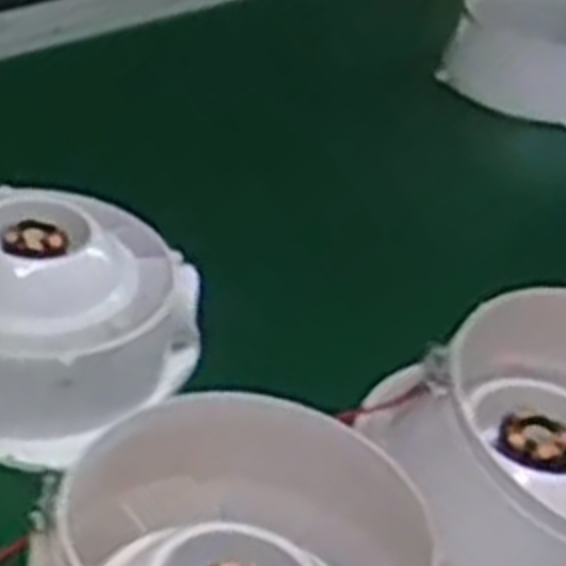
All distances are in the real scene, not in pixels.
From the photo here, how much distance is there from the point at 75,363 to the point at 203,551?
135mm

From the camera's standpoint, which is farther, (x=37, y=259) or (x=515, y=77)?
(x=515, y=77)

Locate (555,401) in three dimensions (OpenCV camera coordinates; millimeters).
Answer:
(101, 44, 536)

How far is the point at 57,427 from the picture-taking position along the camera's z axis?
59.9cm

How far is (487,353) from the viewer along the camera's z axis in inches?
23.45

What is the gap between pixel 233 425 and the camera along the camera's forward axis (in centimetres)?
46.9

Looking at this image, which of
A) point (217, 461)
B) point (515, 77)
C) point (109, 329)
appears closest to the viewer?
point (217, 461)

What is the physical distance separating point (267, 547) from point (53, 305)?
0.577 ft

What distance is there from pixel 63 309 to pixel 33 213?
0.053m

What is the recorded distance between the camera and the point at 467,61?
904 millimetres

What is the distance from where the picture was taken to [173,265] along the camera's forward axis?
2.069 ft

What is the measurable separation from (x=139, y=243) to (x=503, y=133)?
0.391m

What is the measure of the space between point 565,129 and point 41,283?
1.434 feet

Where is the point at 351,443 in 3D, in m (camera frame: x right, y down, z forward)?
(0.022, 0.052, 0.463)

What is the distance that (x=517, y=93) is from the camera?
90.3cm

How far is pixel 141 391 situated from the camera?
2.034 feet

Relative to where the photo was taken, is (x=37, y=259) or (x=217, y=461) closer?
(x=217, y=461)

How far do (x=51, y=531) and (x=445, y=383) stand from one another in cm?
14.7

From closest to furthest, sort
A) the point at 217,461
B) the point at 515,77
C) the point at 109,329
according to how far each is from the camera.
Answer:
1. the point at 217,461
2. the point at 109,329
3. the point at 515,77

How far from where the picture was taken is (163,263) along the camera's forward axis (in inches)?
24.94

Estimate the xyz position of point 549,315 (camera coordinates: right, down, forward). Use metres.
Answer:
(0.105, 0.012, 0.562)

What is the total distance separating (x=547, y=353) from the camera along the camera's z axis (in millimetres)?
575
